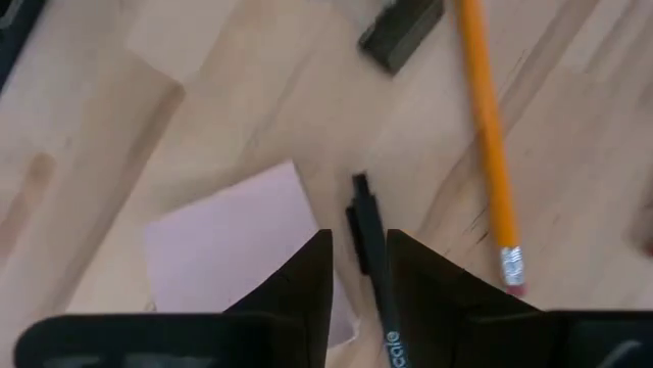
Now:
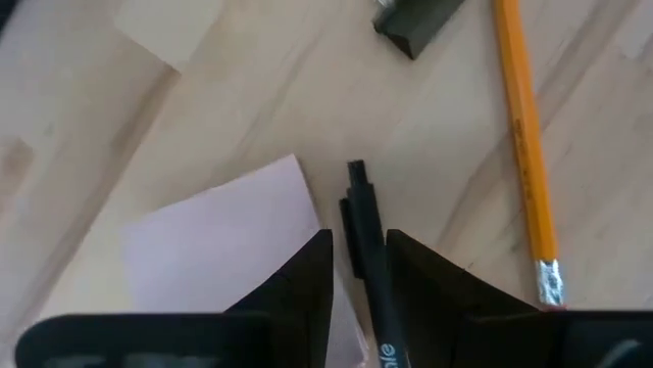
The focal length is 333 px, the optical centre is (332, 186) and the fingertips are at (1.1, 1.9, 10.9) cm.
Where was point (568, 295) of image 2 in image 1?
[527, 277]
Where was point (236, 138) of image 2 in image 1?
[238, 147]
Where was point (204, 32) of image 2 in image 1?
[208, 51]
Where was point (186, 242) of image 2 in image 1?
[198, 241]
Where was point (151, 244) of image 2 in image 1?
[167, 243]
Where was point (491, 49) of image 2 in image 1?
[460, 66]
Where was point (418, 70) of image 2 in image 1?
[398, 83]
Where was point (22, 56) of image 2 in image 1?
[41, 73]
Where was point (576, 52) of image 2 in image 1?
[532, 69]
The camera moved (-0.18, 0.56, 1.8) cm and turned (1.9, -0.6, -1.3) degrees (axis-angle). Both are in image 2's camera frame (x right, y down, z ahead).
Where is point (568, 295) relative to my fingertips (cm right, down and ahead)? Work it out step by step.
Same point in image 1: (527, 277)
Lens distortion: small
Corrected for the turn = (527, 277) rotated by (-1.9, 0.6, 1.3) degrees = (531, 294)
Parallax in x = 531 - 568 = -37 px
Pixels from centre = 531 - 332 = 199 px
Depth = (focal length * move right - pixels from centre * move ahead) / parallax = (333 * (-0.18) - 199 * 1.8) / (-37) = (-59.94 - 358.2) / (-37) = -418.14 / (-37) = 11.3 cm
Right of the camera = (x - centre x) * depth / focal length = (568 - 332) * 11.3 / 333 = 8.0 cm
Down from the camera = (y - centre y) * depth / focal length = (295 - 186) * 11.3 / 333 = 3.7 cm
Offset = (right, down, depth) - fingertips = (8.0, 3.7, 11.3) - (1.1, 1.9, 10.9) = (6.9, 1.8, 0.4) cm
If I closed now, would that point be between the fingertips? no
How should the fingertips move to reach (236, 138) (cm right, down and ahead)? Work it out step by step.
Same point in image 1: (238, 147)
Lens distortion: small
Corrected for the turn = (238, 147) rotated by (-1.9, 0.6, 1.3) degrees = (243, 156)
Parallax in y = 156 - 138 = 18 px
Pixels from centre = 156 - 186 = -30 px
Depth = (focal length * move down - pixels from centre * move ahead) / parallax = (333 * 0.56 - (-30) * 1.8) / 18 = (186.48 - (-54)) / 18 = 240.48 / 18 = 13.4 cm
Right of the camera = (x - centre x) * depth / focal length = (236 - 332) * 13.4 / 333 = -3.9 cm
Down from the camera = (y - centre y) * depth / focal length = (138 - 186) * 13.4 / 333 = -1.9 cm
Offset = (right, down, depth) - fingertips = (-3.9, -1.9, 13.4) - (1.1, 1.9, 10.9) = (-5.0, -3.8, 2.5) cm
If I closed now, would that point be between the fingertips? no
